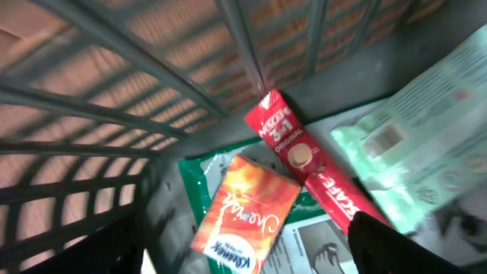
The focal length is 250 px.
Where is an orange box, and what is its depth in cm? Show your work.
Position in the image: (256, 196)
Edge pixels: (213, 201), (277, 232)
Span in pixels = sqrt((277 - 213)^2 + (232 - 201)^2) = 71 px
Real span: about 4.8 cm
Depth = focal length * real span / span in pixels = 250 * 4.8 / 71 = 16.9 cm
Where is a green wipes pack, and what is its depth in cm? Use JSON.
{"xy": [413, 145], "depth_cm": 16.8}
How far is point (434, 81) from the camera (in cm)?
17.1
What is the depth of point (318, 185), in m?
0.182
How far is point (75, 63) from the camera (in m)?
0.077
